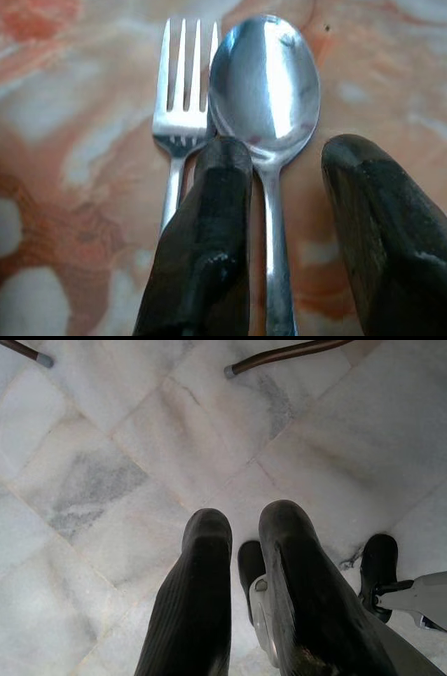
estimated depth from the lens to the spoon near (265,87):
12.0 centimeters
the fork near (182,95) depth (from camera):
12.5 centimeters
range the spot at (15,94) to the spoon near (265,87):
9.4 centimeters
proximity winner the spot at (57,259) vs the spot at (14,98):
The spot at (57,259)
